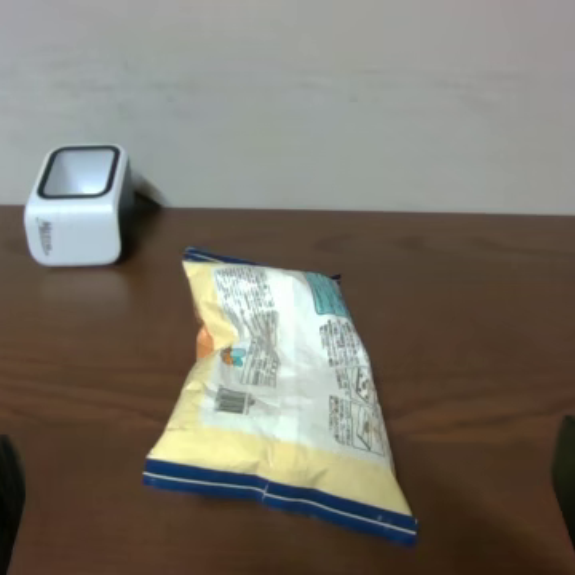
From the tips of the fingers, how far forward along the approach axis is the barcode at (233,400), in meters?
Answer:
approximately 0.147 meters
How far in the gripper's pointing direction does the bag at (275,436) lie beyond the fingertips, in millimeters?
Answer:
approximately 123 millimeters
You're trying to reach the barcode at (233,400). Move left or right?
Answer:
left
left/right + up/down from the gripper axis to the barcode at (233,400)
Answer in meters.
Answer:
left: 0.023 meters, then down: 0.094 meters
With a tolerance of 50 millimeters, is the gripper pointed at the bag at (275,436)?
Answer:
no
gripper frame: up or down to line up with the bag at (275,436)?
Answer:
down
